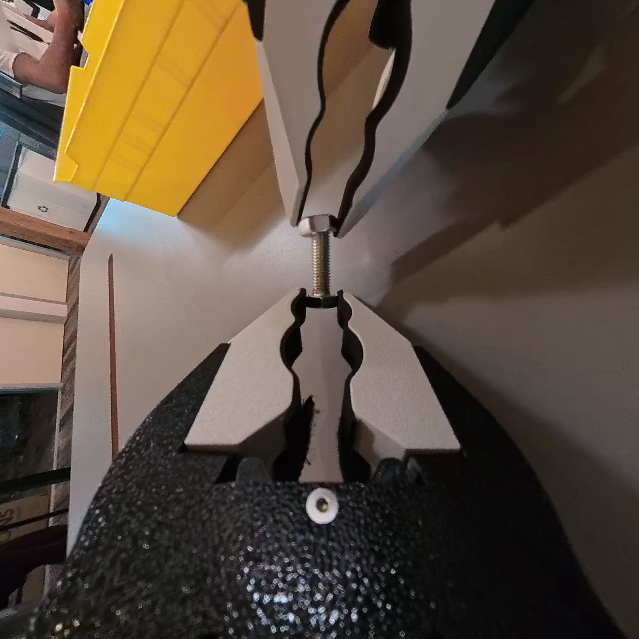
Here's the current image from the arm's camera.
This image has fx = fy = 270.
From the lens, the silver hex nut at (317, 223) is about 4.8 in away.
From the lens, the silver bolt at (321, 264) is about 5.1 in away.
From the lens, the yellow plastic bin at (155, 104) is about 8.4 in away.
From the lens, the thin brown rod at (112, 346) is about 14.9 in away.
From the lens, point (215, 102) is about 9.0 in away.
